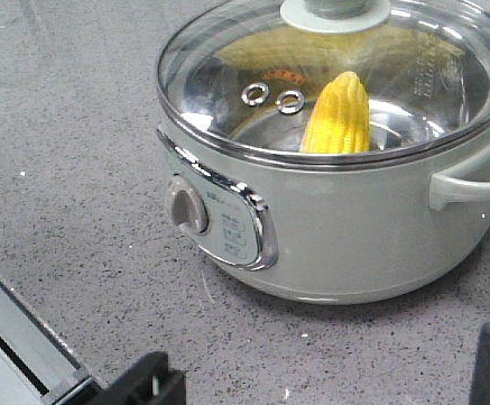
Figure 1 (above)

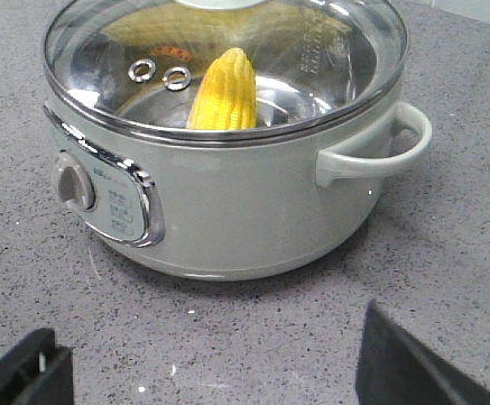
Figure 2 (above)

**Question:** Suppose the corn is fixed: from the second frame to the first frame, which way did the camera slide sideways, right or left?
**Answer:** left

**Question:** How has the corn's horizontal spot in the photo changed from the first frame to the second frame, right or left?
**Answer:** left

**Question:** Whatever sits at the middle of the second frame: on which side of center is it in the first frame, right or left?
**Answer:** right

